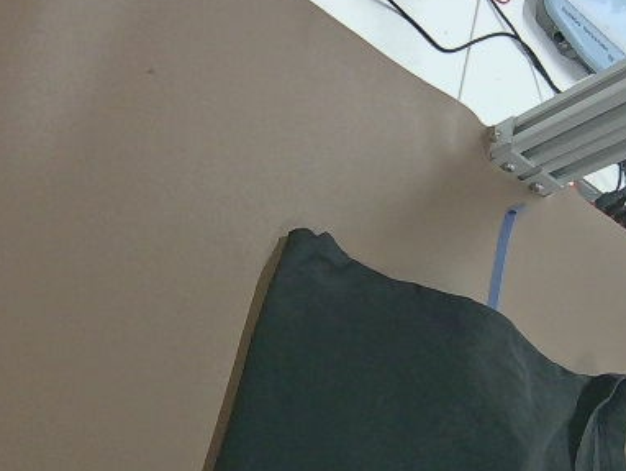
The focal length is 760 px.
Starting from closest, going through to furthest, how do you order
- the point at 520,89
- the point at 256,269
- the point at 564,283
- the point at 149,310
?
the point at 149,310 < the point at 256,269 < the point at 564,283 < the point at 520,89

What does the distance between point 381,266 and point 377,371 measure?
0.070m

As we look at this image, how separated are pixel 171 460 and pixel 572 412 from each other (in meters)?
0.312

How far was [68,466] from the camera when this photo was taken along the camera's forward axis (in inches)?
14.17

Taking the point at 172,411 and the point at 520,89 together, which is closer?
the point at 172,411

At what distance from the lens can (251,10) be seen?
0.498 metres

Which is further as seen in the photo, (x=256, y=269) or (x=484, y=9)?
(x=484, y=9)

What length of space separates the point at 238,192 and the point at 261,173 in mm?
22

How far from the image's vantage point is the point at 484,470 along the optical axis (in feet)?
1.604

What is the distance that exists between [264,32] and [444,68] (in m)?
0.298

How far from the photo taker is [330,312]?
0.459 meters

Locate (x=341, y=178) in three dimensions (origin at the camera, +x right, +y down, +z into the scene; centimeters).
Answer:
(1.9, -3.7, 49.9)

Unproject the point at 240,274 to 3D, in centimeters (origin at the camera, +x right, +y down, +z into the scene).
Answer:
(-4.1, 2.2, 43.8)

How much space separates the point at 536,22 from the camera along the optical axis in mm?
854

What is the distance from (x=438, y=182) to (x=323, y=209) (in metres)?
0.106

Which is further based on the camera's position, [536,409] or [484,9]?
[484,9]

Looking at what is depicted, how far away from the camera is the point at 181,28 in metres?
0.465

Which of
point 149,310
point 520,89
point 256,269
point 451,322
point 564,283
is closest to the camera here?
point 149,310

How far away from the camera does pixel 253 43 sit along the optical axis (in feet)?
1.611

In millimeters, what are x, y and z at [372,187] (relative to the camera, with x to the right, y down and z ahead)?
(40, -32, 511)

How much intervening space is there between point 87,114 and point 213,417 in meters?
0.173

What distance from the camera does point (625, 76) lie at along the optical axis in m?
0.487

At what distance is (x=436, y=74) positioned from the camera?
0.740m
